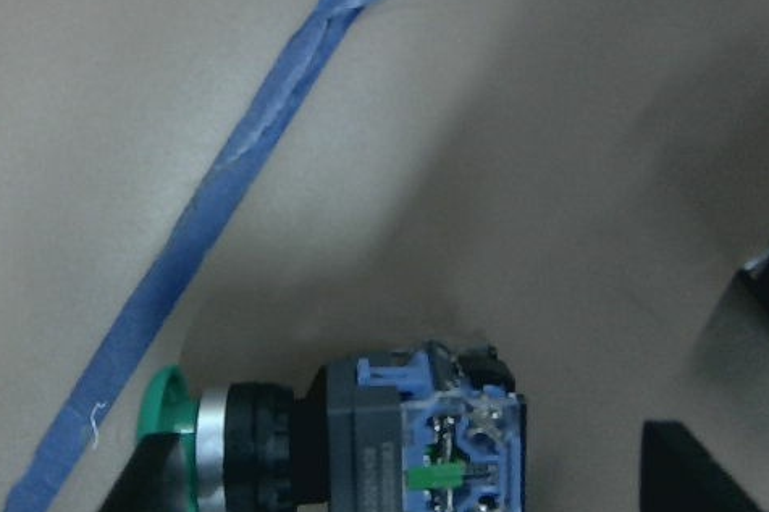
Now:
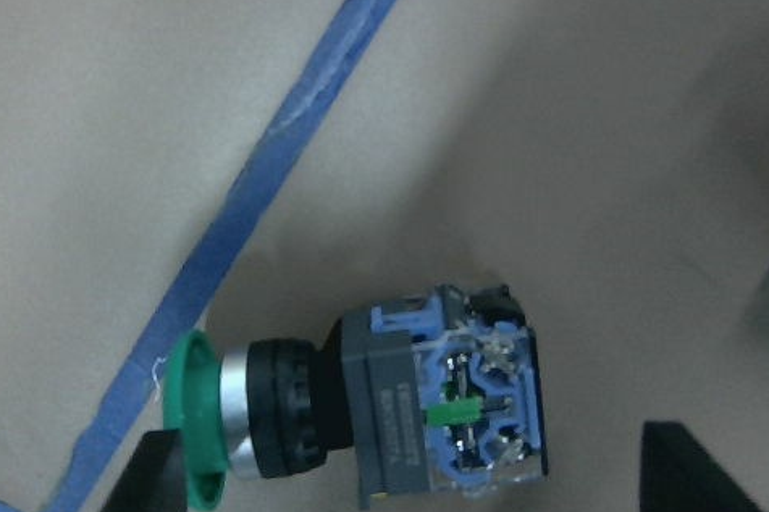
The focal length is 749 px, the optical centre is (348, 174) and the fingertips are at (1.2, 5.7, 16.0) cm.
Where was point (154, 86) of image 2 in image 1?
[97, 120]
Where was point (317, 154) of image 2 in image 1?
[263, 190]
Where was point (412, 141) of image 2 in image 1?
[363, 178]
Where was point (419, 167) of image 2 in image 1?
[368, 204]
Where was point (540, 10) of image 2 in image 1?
[486, 47]
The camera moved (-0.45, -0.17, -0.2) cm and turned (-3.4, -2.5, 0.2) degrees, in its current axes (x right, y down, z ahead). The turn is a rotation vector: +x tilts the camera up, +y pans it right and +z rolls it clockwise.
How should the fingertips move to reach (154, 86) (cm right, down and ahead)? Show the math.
In image 1: (97, 120)
Lens distortion: small
Corrected for the turn = (97, 120) rotated by (3.4, 2.5, -0.2) degrees = (131, 77)
Disparity in x = 131 − 154 = -23 px
Pixels from centre = 131 − 348 = -217 px
Depth = (focal length × move right − pixels from centre × move ahead) ÷ disparity = (749 × (-0.45) − (-217) × (-0.2)) ÷ (-23) = (-337.05 − 43.4) ÷ (-23) = -380.45 ÷ (-23) = 16.5 cm
Right of the camera = (x − centre x) × depth ÷ focal length = (154 − 348) × 16.5 ÷ 749 = -4.3 cm
Down from the camera = (y − centre y) × depth ÷ focal length = (86 − 174) × 16.5 ÷ 749 = -1.9 cm
From the fingertips = (right, down, depth) − fingertips = (-4.3, -1.9, 16.5) − (1.2, 5.7, 16.0) = (-5.5, -7.6, 0.5) cm
Would closing now pinch that exact spot? no
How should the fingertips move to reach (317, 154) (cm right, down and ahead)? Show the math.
In image 1: (263, 190)
Lens distortion: small
Corrected for the turn = (263, 190) rotated by (3.4, 2.5, -0.2) degrees = (296, 146)
Disparity in x = 296 − 317 = -21 px
Pixels from centre = 296 − 348 = -52 px
Depth = (focal length × move right − pixels from centre × move ahead) ÷ disparity = (749 × (-0.45) − (-52) × (-0.2)) ÷ (-21) = (-337.05 − 10.4) ÷ (-21) = -347.45 ÷ (-21) = 16.5 cm
Right of the camera = (x − centre x) × depth ÷ focal length = (317 − 348) × 16.5 ÷ 749 = -0.7 cm
Down from the camera = (y − centre y) × depth ÷ focal length = (154 − 174) × 16.5 ÷ 749 = -0.4 cm
From the fingertips = (right, down, depth) − fingertips = (-0.7, -0.4, 16.5) − (1.2, 5.7, 16.0) = (-1.9, -6.1, 0.5) cm
Would closing now pinch that exact spot? no
